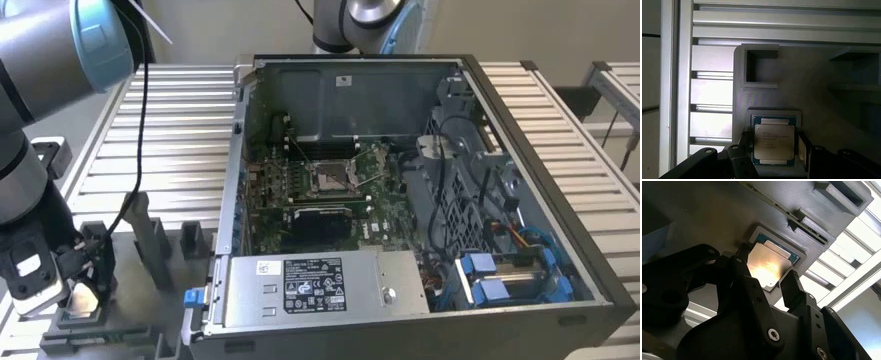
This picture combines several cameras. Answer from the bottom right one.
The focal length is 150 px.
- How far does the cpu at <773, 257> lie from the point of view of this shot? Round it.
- 14 centimeters
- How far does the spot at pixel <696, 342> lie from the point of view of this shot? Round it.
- 5 centimeters
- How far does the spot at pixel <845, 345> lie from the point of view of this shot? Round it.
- 9 centimeters
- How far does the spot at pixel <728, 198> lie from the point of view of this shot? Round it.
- 13 centimeters
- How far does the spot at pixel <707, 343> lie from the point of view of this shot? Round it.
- 6 centimeters
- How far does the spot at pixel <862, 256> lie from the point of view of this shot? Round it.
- 17 centimeters
